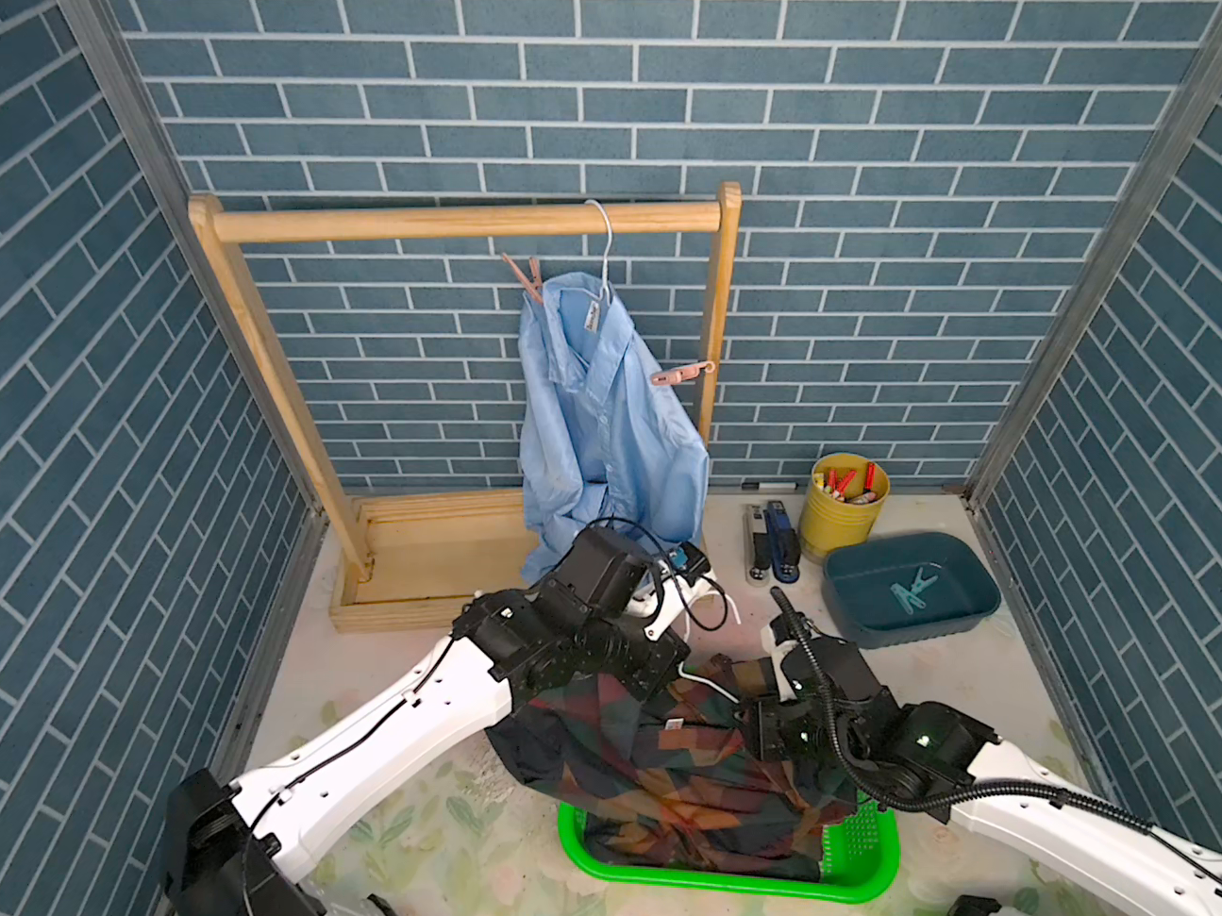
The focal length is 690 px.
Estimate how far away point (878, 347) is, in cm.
105.1
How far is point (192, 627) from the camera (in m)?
0.915
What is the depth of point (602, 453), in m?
0.952
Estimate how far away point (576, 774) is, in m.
0.734
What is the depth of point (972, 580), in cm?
107.5
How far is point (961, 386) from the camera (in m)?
1.111
